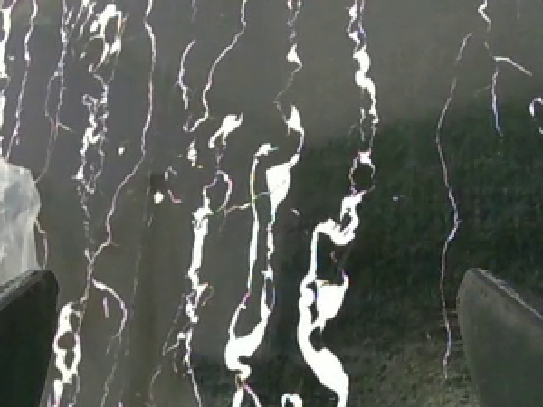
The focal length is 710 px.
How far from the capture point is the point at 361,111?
30.1cm

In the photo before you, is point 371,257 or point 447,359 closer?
point 447,359

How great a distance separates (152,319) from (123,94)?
0.140 metres

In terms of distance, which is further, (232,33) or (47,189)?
(47,189)

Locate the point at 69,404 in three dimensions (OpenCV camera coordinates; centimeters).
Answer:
(-10.7, 10.6, 37.4)

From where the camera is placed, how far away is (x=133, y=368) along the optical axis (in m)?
0.350

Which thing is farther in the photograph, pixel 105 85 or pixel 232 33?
pixel 105 85

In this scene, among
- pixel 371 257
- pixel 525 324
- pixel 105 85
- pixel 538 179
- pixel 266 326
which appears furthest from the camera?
pixel 105 85

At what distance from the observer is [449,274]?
257mm

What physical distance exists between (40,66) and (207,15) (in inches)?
6.33

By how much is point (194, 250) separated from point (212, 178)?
0.036m

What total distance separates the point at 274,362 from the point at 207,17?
0.629 feet

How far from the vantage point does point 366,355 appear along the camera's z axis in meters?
0.270

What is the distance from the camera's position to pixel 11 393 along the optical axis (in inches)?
4.85

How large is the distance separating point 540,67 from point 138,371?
22.8 centimetres

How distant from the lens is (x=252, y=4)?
1.189 feet

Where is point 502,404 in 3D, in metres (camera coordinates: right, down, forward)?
(0.041, 0.035, 0.125)

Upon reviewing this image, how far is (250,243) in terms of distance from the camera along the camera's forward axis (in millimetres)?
322

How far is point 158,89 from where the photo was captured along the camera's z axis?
394mm

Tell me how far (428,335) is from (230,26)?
0.196 meters

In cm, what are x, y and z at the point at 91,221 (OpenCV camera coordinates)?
(-10.2, 1.0, 40.2)

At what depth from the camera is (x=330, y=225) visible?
0.971 ft

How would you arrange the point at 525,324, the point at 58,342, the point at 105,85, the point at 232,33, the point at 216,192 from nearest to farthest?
the point at 525,324 → the point at 216,192 → the point at 232,33 → the point at 58,342 → the point at 105,85
